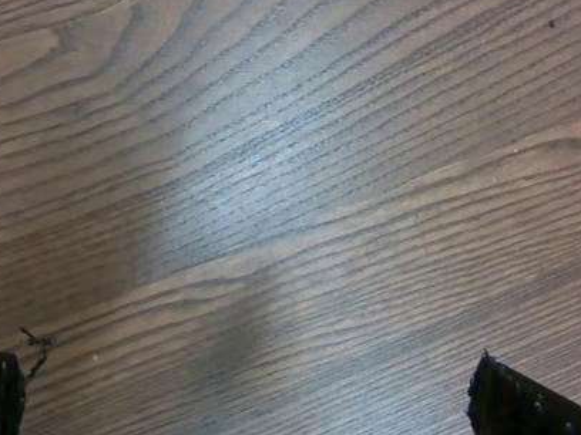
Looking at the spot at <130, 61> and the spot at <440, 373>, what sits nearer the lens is the spot at <130, 61>.
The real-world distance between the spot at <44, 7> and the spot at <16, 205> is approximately 9 centimetres.
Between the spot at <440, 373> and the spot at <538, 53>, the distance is 17 centimetres.
